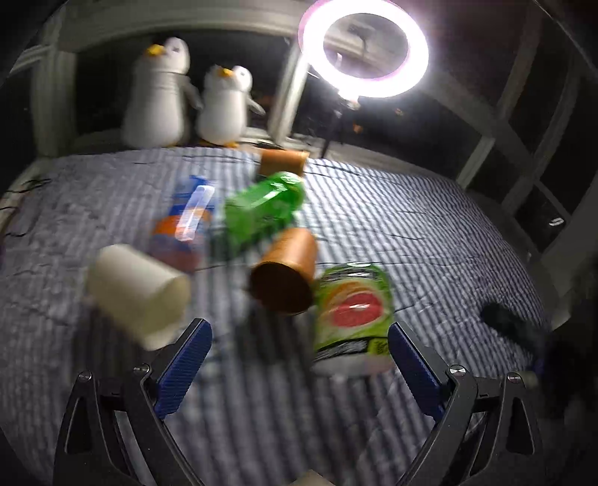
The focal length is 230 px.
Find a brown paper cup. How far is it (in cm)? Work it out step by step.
Position in the image: (286, 276)
Opposite edges: (253, 267), (315, 272)
Apparent size = sqrt((315 - 253)^2 + (272 - 267)^2) = 62 px
Actual size: about 6.4 cm
Distance from the camera = focal length * actual size / apparent size = 230 * 6.4 / 62 = 23.7 cm
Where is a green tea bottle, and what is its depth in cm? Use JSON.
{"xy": [261, 213], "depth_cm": 29.2}
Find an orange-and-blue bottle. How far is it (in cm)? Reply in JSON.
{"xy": [183, 228], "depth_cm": 22.3}
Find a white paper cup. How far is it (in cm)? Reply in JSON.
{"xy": [138, 291], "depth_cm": 15.0}
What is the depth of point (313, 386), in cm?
20.7
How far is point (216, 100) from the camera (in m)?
0.41
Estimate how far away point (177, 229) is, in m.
0.22
